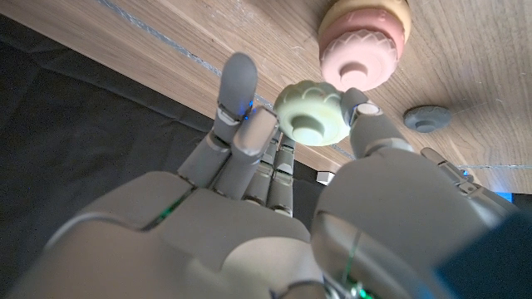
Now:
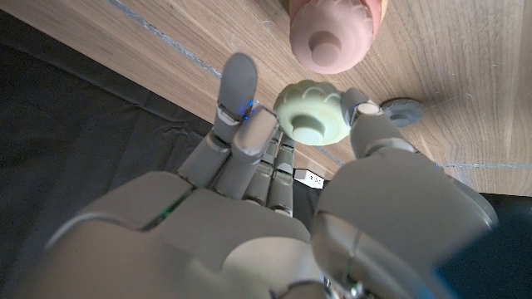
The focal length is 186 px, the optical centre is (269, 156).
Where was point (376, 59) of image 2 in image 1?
[401, 73]
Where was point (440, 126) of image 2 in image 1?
[470, 130]
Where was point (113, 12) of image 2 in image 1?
[162, 47]
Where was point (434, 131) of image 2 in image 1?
[464, 134]
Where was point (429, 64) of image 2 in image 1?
[454, 75]
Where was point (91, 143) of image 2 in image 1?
[140, 155]
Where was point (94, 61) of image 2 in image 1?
[140, 84]
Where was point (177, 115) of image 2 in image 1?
[208, 126]
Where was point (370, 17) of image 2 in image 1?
[394, 47]
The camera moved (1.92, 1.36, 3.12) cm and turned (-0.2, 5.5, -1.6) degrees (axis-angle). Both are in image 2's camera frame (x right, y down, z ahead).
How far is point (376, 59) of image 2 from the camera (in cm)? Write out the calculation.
In image 1: (401, 73)
Lens distortion: small, but non-square pixels can throw off triangulation
Estimated depth ≈ 23.3 cm
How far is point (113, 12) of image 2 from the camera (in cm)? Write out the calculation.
In image 1: (162, 47)
Lens distortion: small, but non-square pixels can throw off triangulation
Estimated depth ≈ 28.2 cm
